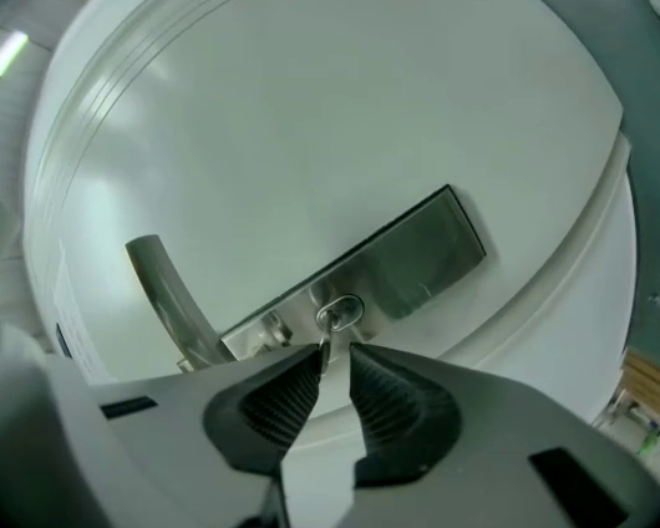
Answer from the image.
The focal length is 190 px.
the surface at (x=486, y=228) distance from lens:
141 millimeters
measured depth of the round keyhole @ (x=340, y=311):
155 millimeters
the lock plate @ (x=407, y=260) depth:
147 millimeters
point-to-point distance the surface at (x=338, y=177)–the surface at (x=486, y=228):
142 millimeters
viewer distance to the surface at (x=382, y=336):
154 millimeters
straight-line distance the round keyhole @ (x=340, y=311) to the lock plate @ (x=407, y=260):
70 millimeters
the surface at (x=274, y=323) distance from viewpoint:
155 millimeters
